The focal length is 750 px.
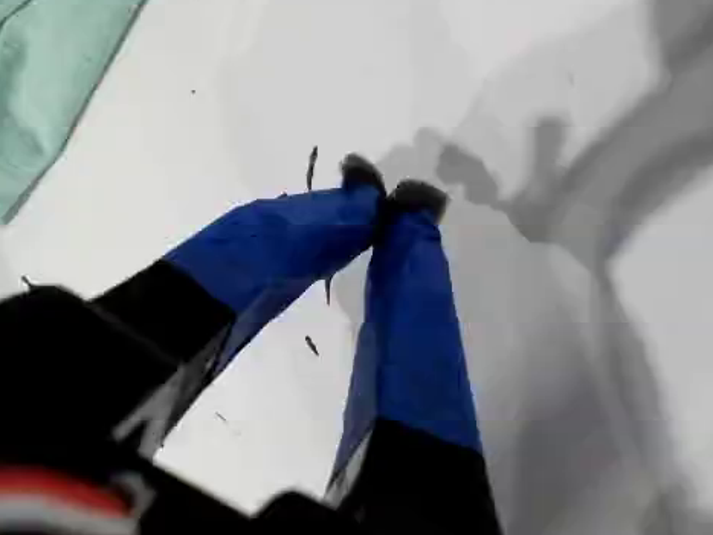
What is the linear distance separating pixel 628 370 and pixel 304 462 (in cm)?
9.4

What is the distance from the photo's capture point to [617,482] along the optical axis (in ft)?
0.57

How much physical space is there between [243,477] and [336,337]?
0.06 m

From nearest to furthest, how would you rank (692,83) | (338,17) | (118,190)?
1. (692,83)
2. (338,17)
3. (118,190)

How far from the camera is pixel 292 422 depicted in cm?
21.4

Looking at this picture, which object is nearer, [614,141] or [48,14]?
[614,141]

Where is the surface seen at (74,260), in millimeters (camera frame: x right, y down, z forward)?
(-98, -2, 264)

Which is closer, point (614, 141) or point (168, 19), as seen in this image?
point (614, 141)

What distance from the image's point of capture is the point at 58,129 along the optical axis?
0.25m

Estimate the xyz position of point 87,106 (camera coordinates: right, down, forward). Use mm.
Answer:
(-87, -53, 249)

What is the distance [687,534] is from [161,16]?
0.654 ft

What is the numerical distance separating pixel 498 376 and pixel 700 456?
0.05 metres

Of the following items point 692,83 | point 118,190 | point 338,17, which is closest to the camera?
point 692,83

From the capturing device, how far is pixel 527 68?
17.1cm

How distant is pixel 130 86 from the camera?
0.783 ft

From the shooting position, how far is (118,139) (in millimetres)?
243

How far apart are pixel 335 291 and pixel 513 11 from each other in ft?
0.28

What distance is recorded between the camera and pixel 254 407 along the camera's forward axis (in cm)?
22.1

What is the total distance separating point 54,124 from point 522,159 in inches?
6.13

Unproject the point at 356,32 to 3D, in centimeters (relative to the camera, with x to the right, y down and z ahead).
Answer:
(0.0, -6.0, 19.2)

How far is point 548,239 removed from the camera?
17.4cm

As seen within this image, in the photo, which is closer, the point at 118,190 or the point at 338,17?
the point at 338,17

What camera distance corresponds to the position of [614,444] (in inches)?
6.79
